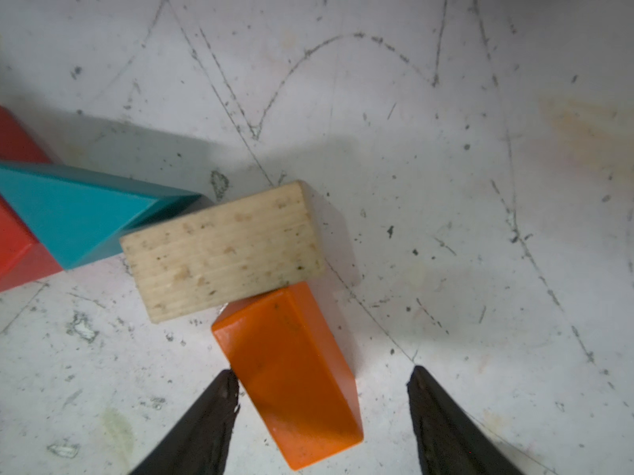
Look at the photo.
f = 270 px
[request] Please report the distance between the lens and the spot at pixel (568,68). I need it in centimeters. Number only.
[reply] 10.0
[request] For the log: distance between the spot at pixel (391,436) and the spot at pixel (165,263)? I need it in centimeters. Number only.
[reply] 12.5
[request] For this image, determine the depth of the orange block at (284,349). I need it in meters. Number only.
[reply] 0.089
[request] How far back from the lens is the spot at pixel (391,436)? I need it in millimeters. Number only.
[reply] 129
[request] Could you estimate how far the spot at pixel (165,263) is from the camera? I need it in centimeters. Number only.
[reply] 8.5
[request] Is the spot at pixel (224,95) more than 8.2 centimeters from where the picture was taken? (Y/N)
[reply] Y.
